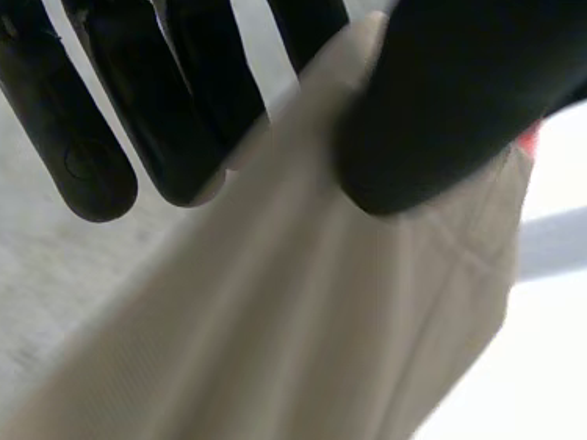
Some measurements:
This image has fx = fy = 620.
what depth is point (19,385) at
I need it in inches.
23.6 inches
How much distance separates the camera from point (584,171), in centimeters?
48.2 centimeters
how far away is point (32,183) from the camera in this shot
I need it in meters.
0.661 meters
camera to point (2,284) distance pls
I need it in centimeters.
61.0 centimeters
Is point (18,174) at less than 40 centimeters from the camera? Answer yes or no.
No
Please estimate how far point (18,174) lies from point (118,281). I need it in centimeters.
16.4 centimeters
